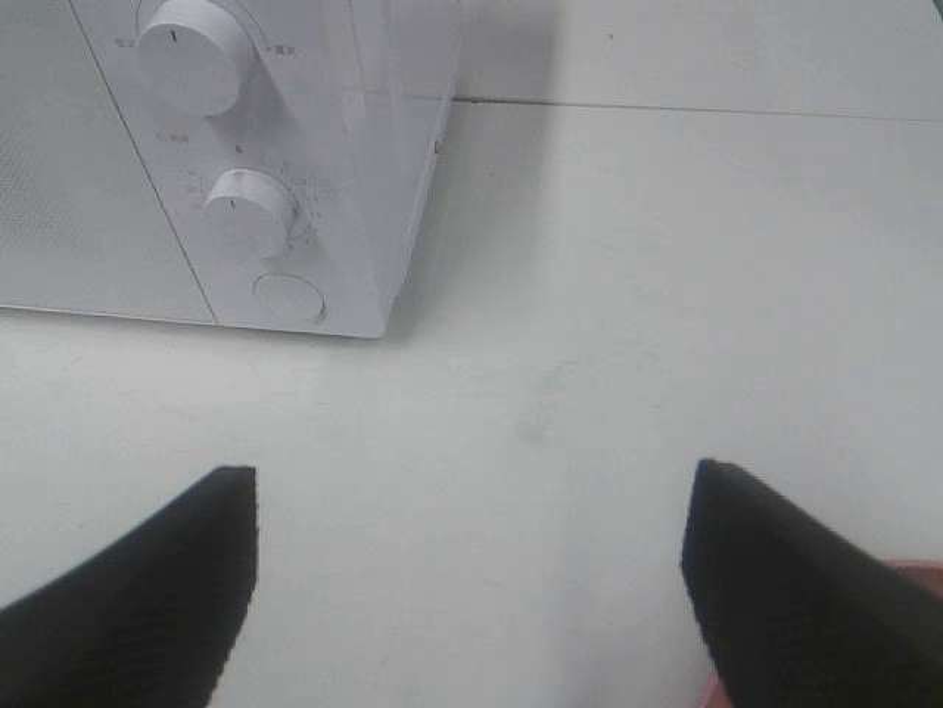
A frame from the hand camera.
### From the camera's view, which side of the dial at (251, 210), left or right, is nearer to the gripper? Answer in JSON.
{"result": "right"}

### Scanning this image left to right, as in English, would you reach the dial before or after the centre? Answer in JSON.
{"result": "before"}

